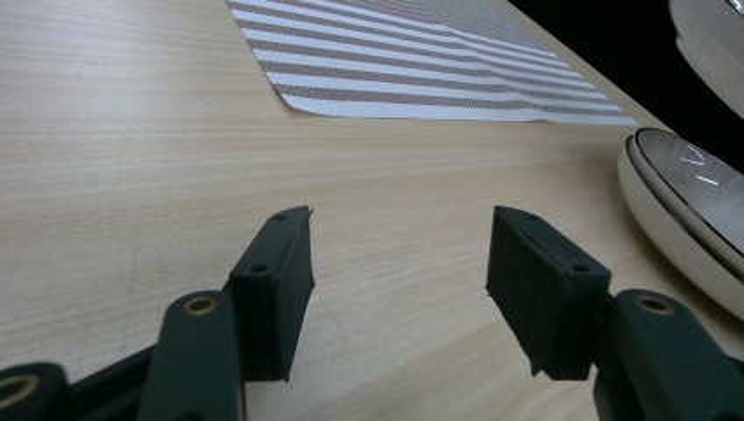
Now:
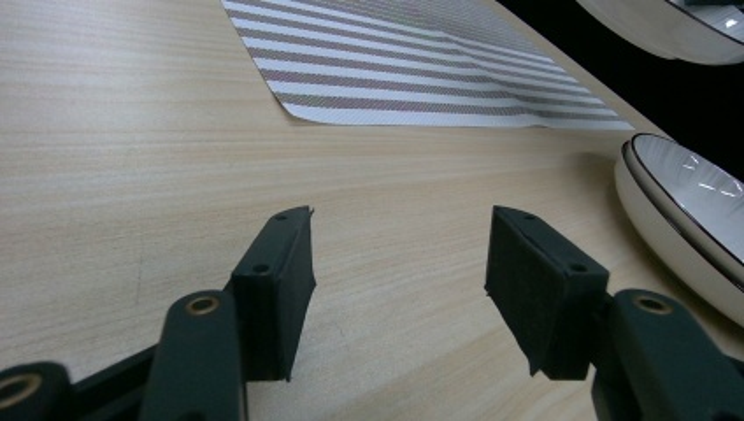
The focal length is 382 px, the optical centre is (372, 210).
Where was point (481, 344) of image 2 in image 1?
[480, 337]
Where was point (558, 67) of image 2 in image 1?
[562, 62]
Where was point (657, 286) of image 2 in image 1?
[660, 282]
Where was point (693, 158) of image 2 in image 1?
[698, 153]
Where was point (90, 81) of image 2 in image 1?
[87, 70]
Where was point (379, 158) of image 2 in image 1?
[379, 151]
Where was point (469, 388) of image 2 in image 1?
[467, 381]
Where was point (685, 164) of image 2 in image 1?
[689, 158]
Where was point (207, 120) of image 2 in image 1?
[206, 110]
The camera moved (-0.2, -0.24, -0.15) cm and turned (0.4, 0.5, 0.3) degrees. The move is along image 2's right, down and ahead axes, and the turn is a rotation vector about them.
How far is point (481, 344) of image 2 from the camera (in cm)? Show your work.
Match in image 1: (480, 337)
Lens distortion: small
Corrected for the turn = (480, 337) rotated by (-0.4, -0.5, -0.3) degrees = (477, 339)
Disparity in y = 339 - 344 = -5 px, too small to triangulate
Depth ≈ 14.9 cm
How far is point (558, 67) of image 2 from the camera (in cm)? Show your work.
Match in image 1: (562, 62)
Lens distortion: small
Corrected for the turn = (562, 62) rotated by (-0.4, -0.5, -0.3) degrees = (557, 65)
Disparity in y = 65 - 67 = -2 px, too small to triangulate
Depth ≈ 50.1 cm
